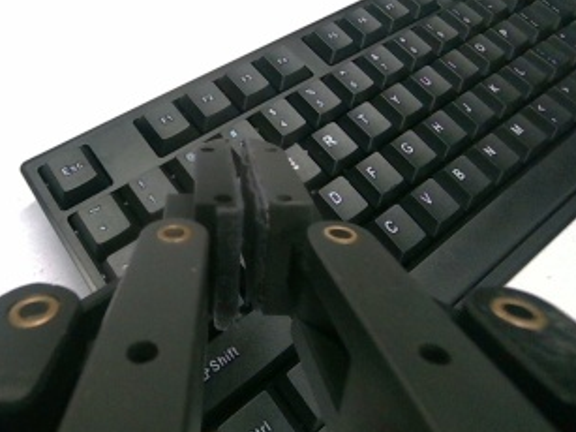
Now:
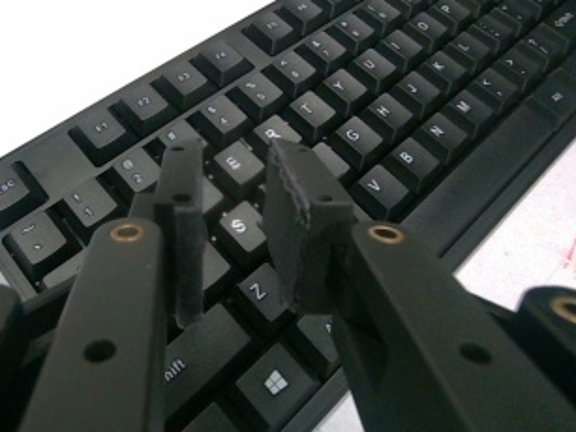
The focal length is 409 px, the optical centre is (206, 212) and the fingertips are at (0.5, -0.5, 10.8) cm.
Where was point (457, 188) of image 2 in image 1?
[507, 208]
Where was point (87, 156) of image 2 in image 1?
[150, 146]
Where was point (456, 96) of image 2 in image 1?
[510, 119]
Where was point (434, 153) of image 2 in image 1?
[486, 172]
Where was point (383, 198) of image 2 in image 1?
[435, 211]
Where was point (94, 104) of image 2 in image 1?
[160, 96]
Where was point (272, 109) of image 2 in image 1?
[330, 117]
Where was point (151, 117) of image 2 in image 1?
[214, 113]
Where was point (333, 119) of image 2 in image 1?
[388, 131]
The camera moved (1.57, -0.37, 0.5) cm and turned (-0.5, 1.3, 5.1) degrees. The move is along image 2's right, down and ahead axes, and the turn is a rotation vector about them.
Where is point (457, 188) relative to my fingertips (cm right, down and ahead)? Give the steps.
Same point in image 1: (507, 208)
Lens distortion: small
Corrected for the turn = (507, 208) rotated by (0.5, -1.3, -5.1) degrees = (491, 179)
Parallax in x = 491 - 457 = 34 px
Pixels from centre = 491 - 206 = 285 px
Depth = (focal length * move right - pixels from centre * move ahead) / parallax = (409 * 1.57 - 285 * 0.5) / 34 = (642.13 - 142.5) / 34 = 499.63 / 34 = 14.7 cm
Right of the camera = (x - centre x) * depth / focal length = (457 - 206) * 14.7 / 409 = 9.0 cm
Down from the camera = (y - centre y) * depth / focal length = (188 - 212) * 14.7 / 409 = -0.9 cm
Offset = (right, down, depth) - fingertips = (9.0, -0.9, 14.7) - (0.5, -0.5, 10.8) = (8.5, -0.4, 3.9) cm
Is that point where the fingertips would close? no
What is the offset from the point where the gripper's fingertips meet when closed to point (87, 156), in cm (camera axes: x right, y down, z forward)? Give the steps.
Same point in image 1: (150, 146)
Lens distortion: small
Corrected for the turn = (150, 146) rotated by (0.5, -1.3, -5.1) degrees = (135, 148)
Parallax in x = 135 - 87 = 48 px
Pixels from centre = 135 - 206 = -71 px
Depth = (focal length * move right - pixels from centre * move ahead) / parallax = (409 * 1.57 - (-71) * 0.5) / 48 = (642.13 - (-35.5)) / 48 = 677.63 / 48 = 14.1 cm
Right of the camera = (x - centre x) * depth / focal length = (87 - 206) * 14.1 / 409 = -4.1 cm
Down from the camera = (y - centre y) * depth / focal length = (156 - 212) * 14.1 / 409 = -1.9 cm
Offset = (right, down, depth) - fingertips = (-4.1, -1.9, 14.1) - (0.5, -0.5, 10.8) = (-4.6, -1.4, 3.3) cm
Is that point where the fingertips would close? no
